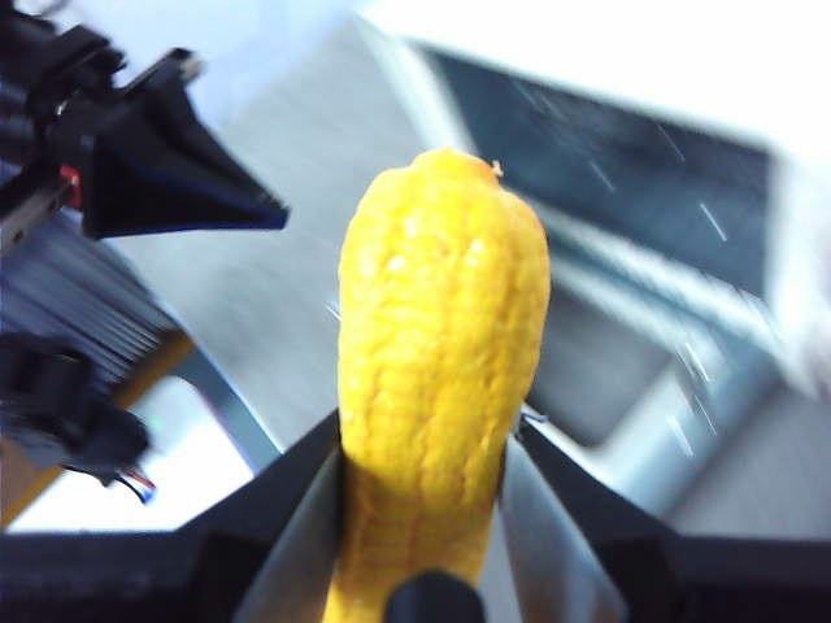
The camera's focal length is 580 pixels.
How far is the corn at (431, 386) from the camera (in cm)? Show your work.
Physical size ≈ 3.5 cm
Edge pixels: (337, 382), (527, 391)
Size in pixels = √((527 − 337)² + (391 − 382)²) = 190 px
Depth = focal length × physical size ÷ size in pixels = 580 × 3.5 ÷ 190 = 10.7 cm
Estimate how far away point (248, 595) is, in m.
0.070
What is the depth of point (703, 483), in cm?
36.6
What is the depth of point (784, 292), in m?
0.298
